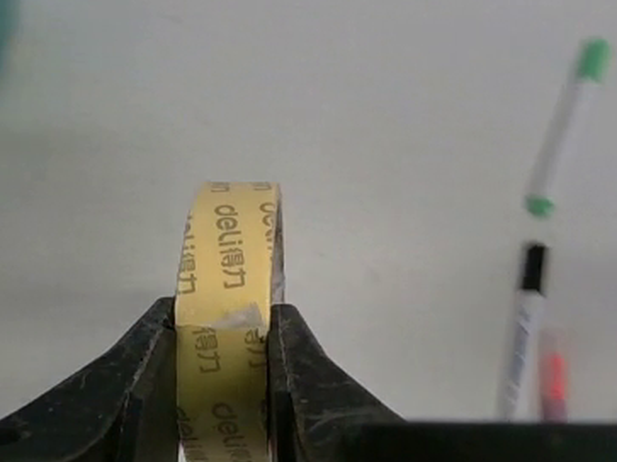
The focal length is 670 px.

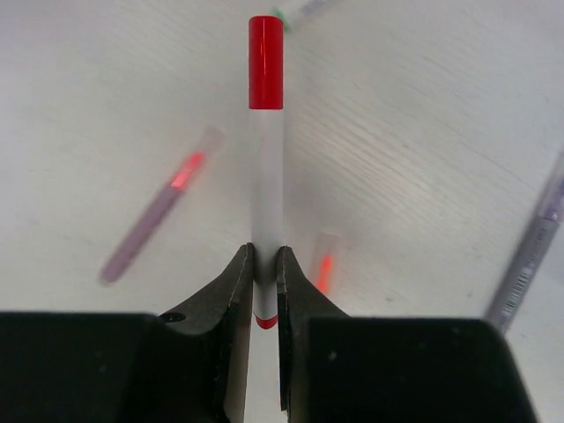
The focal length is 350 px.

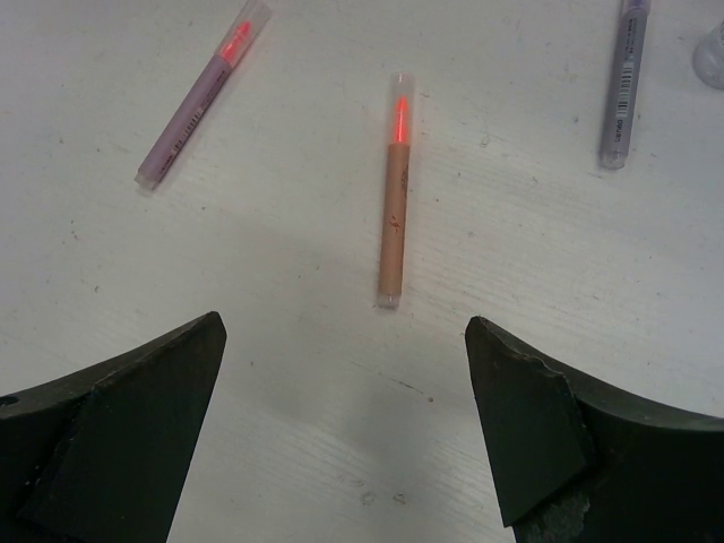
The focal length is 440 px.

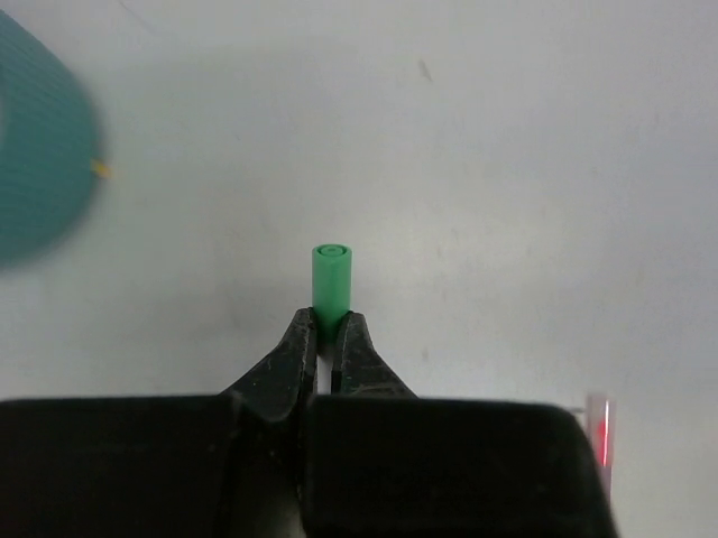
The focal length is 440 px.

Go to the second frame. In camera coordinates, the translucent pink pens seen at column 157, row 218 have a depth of 21.3 cm.
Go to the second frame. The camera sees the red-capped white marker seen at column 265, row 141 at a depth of 12.7 cm.
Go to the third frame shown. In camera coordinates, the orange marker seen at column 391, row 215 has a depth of 21.9 cm.
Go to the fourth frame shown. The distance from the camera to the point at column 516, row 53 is 29.4 cm.
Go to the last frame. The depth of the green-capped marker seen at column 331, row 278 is 14.4 cm.
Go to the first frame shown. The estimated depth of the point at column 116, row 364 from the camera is 10.3 cm.
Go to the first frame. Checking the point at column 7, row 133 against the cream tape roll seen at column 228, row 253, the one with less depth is the cream tape roll seen at column 228, row 253.
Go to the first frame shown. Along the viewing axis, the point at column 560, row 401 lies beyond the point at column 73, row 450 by 32.2 cm.
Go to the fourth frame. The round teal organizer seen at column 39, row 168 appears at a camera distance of 21.1 cm.
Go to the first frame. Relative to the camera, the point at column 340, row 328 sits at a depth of 36.6 cm.
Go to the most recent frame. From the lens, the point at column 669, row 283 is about 28.7 cm away.
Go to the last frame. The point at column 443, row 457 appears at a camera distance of 3.2 cm.
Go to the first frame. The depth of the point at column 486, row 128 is 41.2 cm.
